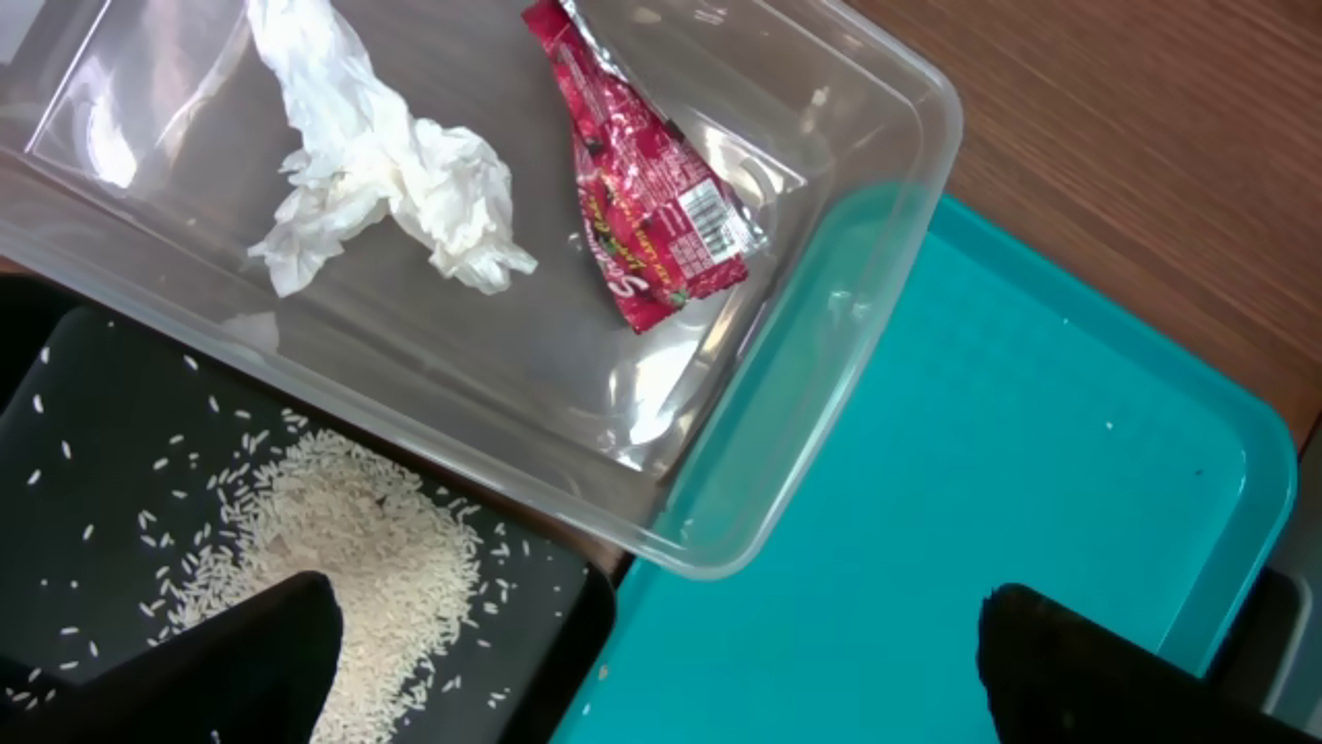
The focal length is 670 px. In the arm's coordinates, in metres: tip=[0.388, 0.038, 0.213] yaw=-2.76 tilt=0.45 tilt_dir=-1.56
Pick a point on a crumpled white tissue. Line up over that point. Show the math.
Crumpled white tissue: at (383, 176)
Going straight down, the gripper lands at: (579, 428)
Gap right in the image ≈ -0.074 m
Gap up in the image ≈ 0.100 m
Image right, in the arm's axes = (cos(yaw), sin(yaw)) = (cos(-2.76), sin(-2.76)) = (-0.928, -0.372)
Image up, in the arm's axes = (-sin(yaw), cos(yaw)) = (0.372, -0.928)
Move = gap right × image right + gap up × image up = -0.074 × (-0.928, -0.372) + 0.100 × (0.372, -0.928) = (0.106, -0.065) m
New position = tip + move = (0.388, 0.038) + (0.106, -0.065) = (0.494, -0.027) m
Distance to move = √(0.106² + (-0.065)²) = 0.124 m
Lined up to begin with (within 0.02 m)? 0.124 ≥ 0.02, so no
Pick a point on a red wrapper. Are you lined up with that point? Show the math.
Red wrapper: at (651, 207)
Going straight down, the gripper lands at: (579, 428)
Gap right in the image ≈ 0.029 m
Gap up in the image ≈ 0.096 m
Image right, in the arm's axes = (cos(yaw), sin(yaw)) = (cos(-2.76), sin(-2.76)) = (-0.928, -0.372)
Image up, in the arm's axes = (-sin(yaw), cos(yaw)) = (0.372, -0.928)
Move = gap right × image right + gap up × image up = 0.029 × (-0.928, -0.372) + 0.096 × (0.372, -0.928) = (0.009, -0.100) m
New position = tip + move = (0.388, 0.038) + (0.009, -0.100) = (0.397, -0.062) m
Distance to move = √(0.009² + (-0.100)²) = 0.100 m
Lined up (within 0.02 m)? 0.100 ≥ 0.02, so no
